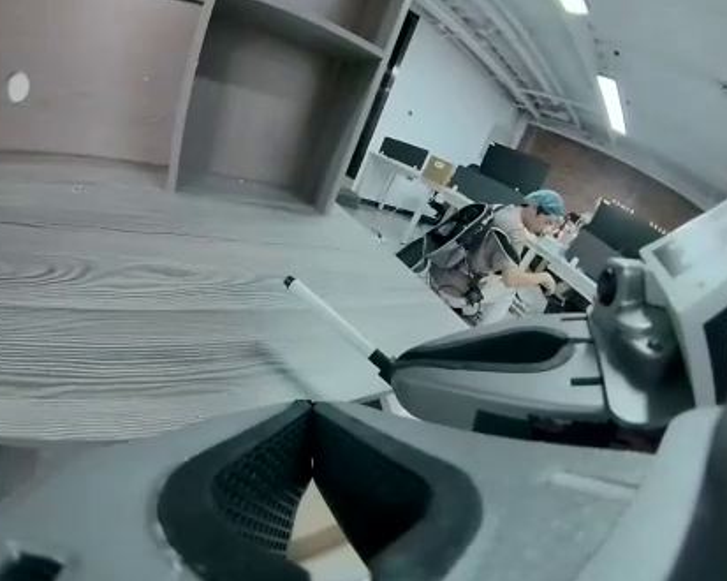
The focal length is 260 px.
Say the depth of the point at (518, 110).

431.0 centimeters

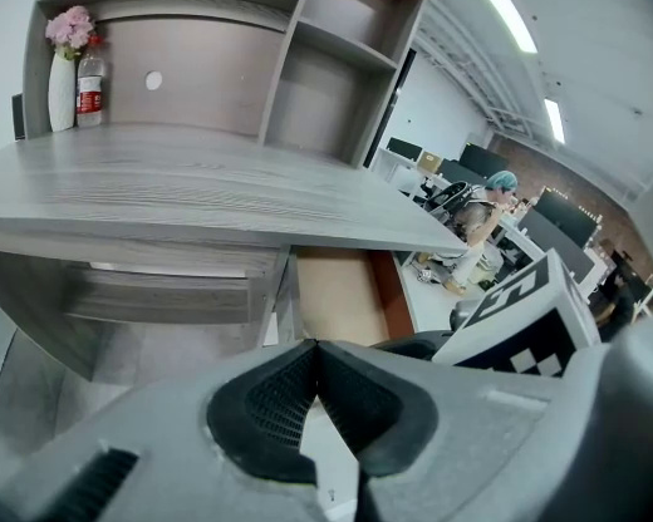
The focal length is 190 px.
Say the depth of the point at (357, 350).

9.3 centimeters

